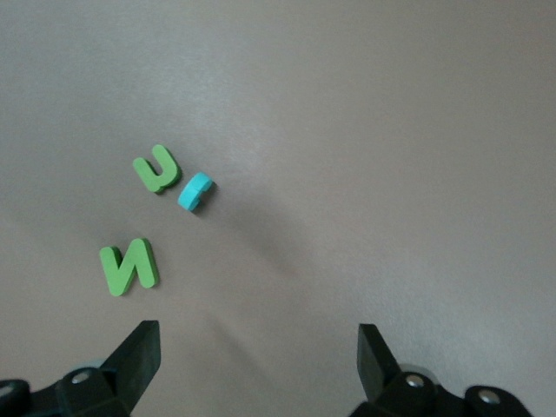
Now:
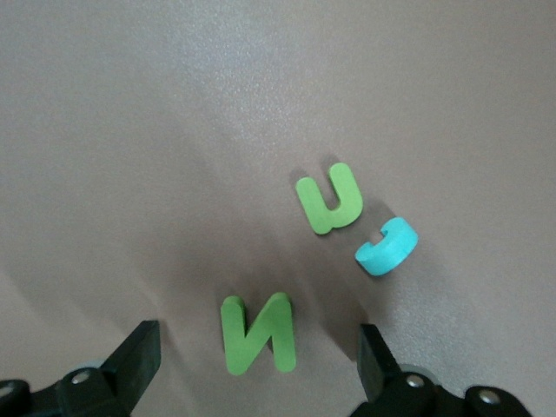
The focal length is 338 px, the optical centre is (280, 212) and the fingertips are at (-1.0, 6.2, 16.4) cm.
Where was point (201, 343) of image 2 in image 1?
[90, 275]
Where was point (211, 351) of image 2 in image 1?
[97, 280]
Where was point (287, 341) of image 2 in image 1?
[146, 267]
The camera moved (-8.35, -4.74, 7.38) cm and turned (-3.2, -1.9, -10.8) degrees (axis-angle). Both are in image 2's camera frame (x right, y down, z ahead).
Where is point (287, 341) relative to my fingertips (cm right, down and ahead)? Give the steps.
Same point in image 1: (146, 267)
Lens distortion: small
With the camera's turn undone = (146, 267) rotated by (3.2, 1.9, 10.8) degrees = (153, 223)
Disparity in x = 153 - 287 = -134 px
Pixels from centre = 153 - 280 = -127 px
Depth = (focal length × move right - pixels from centre × move ahead) / disparity = (338 × (-8.35) - (-127) × 7.38) / (-134) = (-2822.3 - (-937.26)) / (-134) = -1885.04 / (-134) = 14.1 cm
Right of the camera = (x - centre x) × depth / focal length = (287 - 280) × 14.1 / 338 = 0.3 cm
Down from the camera = (y - centre y) × depth / focal length = (341 - 212) × 14.1 / 338 = 5.4 cm
Offset = (right, down, depth) - fingertips = (0.3, 5.4, 14.1) - (-1.0, 6.2, 16.4) = (1.3, -0.8, -2.3) cm
If I closed now, would that point be between the fingertips? maybe
